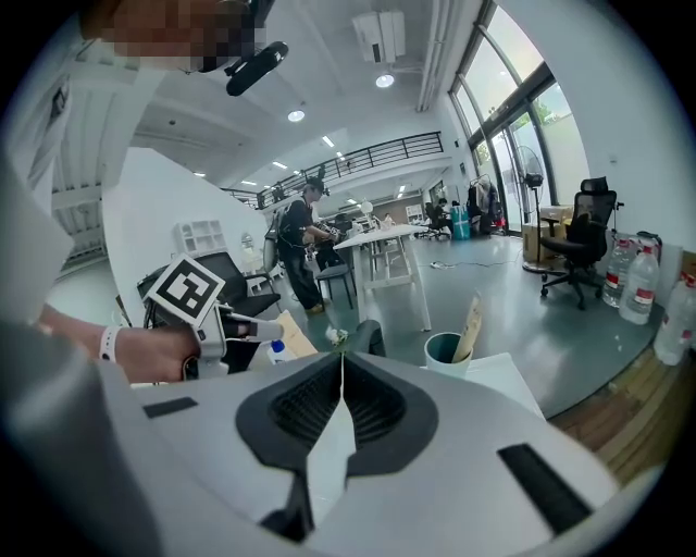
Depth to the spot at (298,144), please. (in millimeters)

4999 millimeters

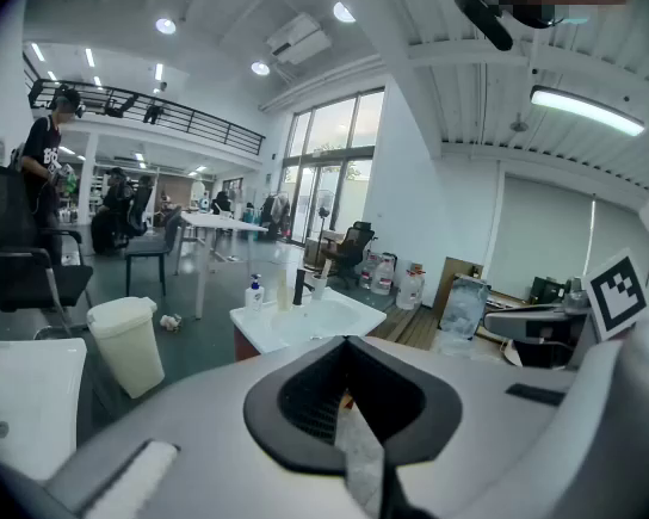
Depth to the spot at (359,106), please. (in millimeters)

3541 millimeters

